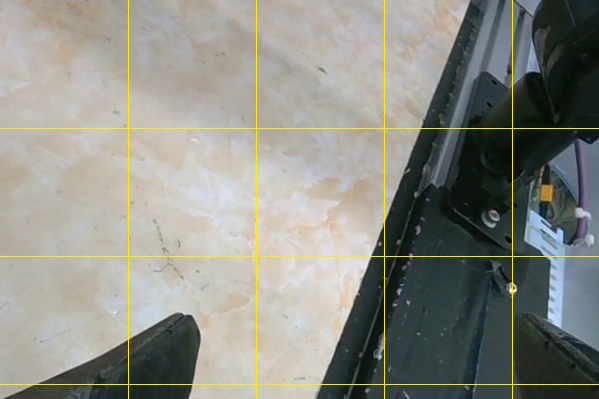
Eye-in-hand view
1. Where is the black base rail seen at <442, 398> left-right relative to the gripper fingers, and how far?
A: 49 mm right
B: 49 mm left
A
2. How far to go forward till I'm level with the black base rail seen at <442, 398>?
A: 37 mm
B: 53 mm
B
